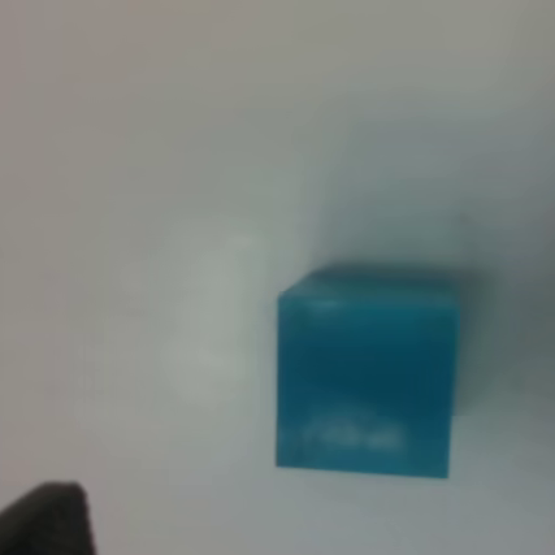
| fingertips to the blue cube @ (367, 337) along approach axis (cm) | 6.0 |
